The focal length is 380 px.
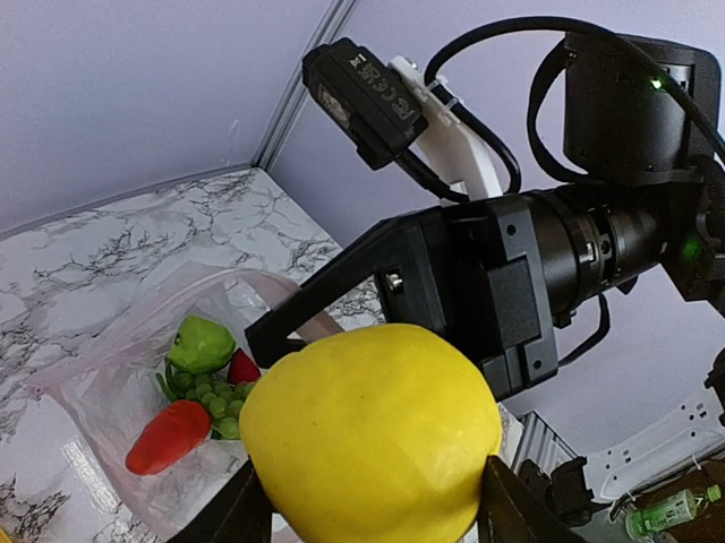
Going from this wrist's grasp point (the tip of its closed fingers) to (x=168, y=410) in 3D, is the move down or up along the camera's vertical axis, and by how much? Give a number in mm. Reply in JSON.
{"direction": "down", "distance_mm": 48}

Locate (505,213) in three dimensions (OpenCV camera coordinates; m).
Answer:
(0.041, -0.020, 0.109)

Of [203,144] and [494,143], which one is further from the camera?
[203,144]

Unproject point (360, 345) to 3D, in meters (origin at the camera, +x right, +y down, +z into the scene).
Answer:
(-0.002, 0.016, 0.090)

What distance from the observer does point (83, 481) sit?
247mm

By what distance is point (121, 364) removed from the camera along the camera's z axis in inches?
13.50

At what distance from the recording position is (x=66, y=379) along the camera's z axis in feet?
0.969

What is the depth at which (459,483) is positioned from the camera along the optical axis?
0.242ft

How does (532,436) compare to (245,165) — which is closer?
(532,436)

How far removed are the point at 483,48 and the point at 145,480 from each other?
681mm

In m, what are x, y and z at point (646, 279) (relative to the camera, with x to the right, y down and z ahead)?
(0.424, 0.002, 0.482)

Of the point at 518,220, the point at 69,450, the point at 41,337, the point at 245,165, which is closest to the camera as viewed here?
the point at 518,220

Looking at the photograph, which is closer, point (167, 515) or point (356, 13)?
point (167, 515)

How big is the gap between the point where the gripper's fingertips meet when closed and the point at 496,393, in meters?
0.050

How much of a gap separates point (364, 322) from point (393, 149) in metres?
0.464

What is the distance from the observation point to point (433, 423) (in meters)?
0.076

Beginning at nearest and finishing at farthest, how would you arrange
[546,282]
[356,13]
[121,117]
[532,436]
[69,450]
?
[546,282] < [69,450] < [121,117] < [356,13] < [532,436]

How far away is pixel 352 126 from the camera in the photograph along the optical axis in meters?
0.135

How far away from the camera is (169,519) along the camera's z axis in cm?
27.1

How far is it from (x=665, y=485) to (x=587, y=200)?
761mm

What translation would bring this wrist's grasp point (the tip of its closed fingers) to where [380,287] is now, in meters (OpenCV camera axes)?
(0.003, -0.050, 0.057)

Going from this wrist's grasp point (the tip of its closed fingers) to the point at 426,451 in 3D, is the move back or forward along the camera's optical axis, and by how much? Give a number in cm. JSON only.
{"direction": "back", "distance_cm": 2.0}

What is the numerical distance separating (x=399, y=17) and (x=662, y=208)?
1.791 ft

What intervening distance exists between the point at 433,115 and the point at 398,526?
0.440 ft

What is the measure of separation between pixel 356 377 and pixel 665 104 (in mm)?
145

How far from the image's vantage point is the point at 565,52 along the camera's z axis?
0.127 metres

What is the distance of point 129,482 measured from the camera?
27.3cm
